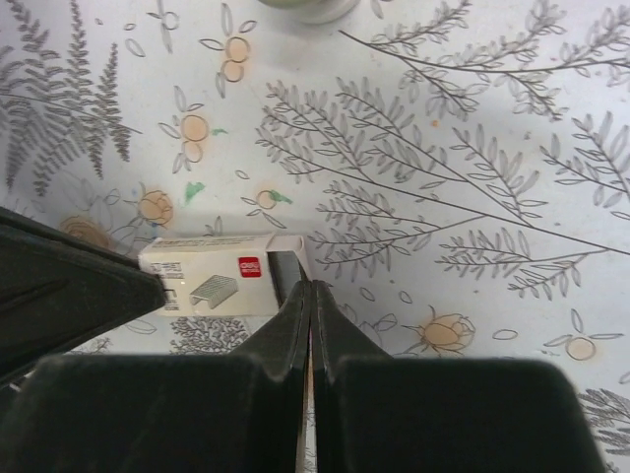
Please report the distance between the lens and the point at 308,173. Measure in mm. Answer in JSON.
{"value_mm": 153}
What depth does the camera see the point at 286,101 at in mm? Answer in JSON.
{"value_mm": 147}
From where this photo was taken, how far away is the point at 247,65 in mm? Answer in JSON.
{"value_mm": 148}
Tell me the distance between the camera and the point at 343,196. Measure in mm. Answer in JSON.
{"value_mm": 151}
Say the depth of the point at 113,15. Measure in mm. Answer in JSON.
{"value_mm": 159}
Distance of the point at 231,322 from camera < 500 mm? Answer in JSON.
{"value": true}
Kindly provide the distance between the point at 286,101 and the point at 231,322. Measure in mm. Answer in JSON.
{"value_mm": 105}
